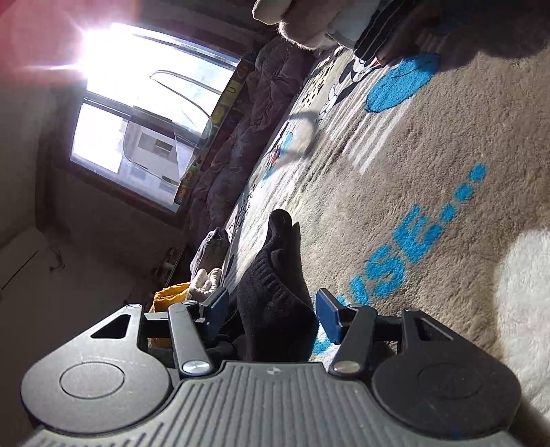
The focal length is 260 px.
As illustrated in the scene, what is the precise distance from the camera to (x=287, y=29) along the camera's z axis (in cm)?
22.4

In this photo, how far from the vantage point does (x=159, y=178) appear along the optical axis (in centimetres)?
187.9

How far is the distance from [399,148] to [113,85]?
221.6 centimetres

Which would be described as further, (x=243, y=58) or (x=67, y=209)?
(x=67, y=209)

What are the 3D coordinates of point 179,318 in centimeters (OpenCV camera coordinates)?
(-3.2, 3.0, 8.1)

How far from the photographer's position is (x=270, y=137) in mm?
1304

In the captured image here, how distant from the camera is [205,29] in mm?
1292

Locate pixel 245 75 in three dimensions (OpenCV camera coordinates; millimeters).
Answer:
(-170, -1031, 1451)

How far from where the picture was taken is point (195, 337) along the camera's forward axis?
7.1 centimetres

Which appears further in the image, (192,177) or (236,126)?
(192,177)

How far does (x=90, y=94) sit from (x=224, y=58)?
1.189 metres

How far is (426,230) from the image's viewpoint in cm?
10.9

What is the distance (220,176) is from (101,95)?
1323 mm

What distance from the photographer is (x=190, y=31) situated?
1300 millimetres

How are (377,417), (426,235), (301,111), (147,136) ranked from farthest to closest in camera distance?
(147,136)
(301,111)
(426,235)
(377,417)

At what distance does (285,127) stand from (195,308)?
87.2 centimetres

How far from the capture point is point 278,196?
454 mm

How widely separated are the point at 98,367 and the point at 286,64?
1387 millimetres

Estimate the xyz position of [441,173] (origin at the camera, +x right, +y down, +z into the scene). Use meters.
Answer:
(0.089, -0.031, 0.110)

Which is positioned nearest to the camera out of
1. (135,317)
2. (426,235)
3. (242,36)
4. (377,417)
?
(377,417)

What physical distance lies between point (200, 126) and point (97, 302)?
1692 mm

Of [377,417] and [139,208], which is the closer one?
[377,417]

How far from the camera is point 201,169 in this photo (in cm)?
178.5
